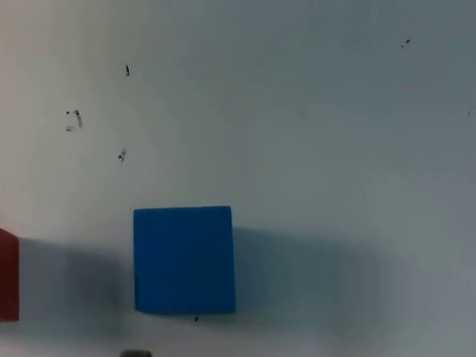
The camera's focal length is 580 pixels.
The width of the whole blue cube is 48 millimeters.
